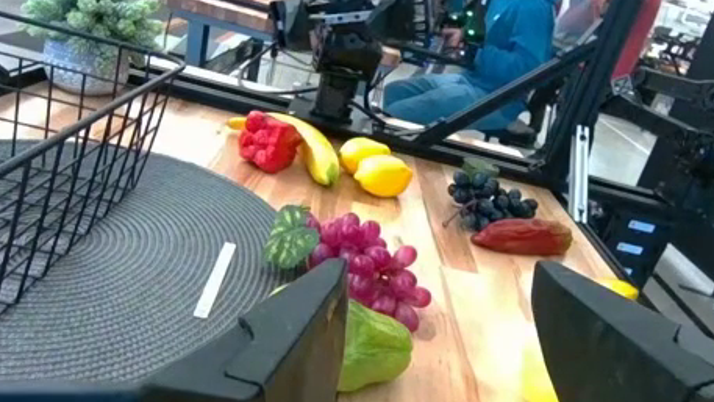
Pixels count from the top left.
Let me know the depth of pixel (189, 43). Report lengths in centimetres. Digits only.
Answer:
174.7
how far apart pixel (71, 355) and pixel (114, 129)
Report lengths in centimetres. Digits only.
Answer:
34.9
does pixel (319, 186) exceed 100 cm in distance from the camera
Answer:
No
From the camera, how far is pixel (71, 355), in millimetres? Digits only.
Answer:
301
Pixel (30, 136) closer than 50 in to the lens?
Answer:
Yes
